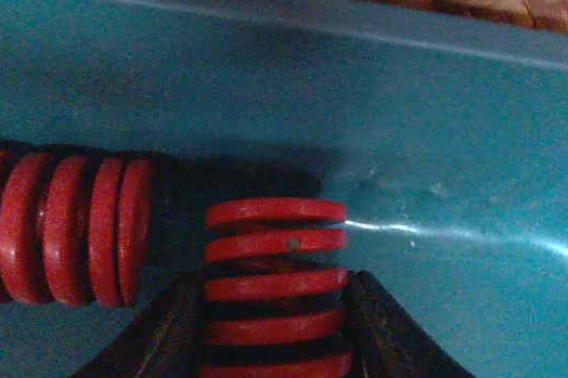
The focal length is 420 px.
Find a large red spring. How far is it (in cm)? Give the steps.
Pixel: (34, 229)
Opposite edges: (31, 302), (34, 153)
Apparent size = √((34 − 31)² + (302 − 153)²) = 149 px
True size ≈ 2.7 cm
Distance from the camera = focal length × true size / apparent size = 420 × 2.7 / 149 = 7.6 cm
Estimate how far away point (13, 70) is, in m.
0.061
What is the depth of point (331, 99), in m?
0.063
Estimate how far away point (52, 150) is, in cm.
8.4
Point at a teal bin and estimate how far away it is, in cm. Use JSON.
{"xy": [457, 132], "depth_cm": 7.0}
